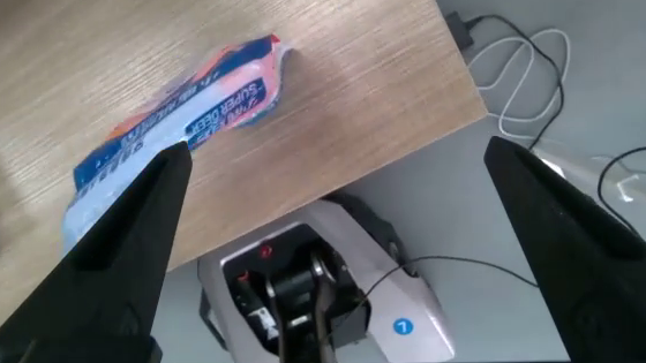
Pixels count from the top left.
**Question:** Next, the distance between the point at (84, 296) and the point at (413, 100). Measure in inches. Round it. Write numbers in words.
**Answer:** eleven inches

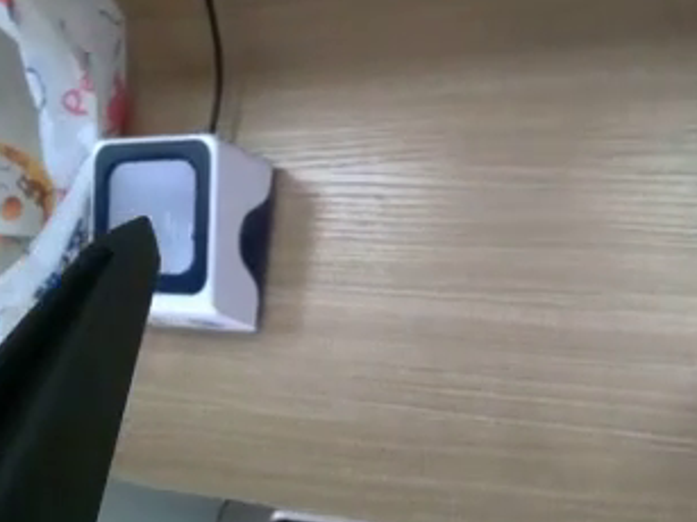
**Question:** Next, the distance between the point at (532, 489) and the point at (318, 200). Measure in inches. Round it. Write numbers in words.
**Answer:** nine inches

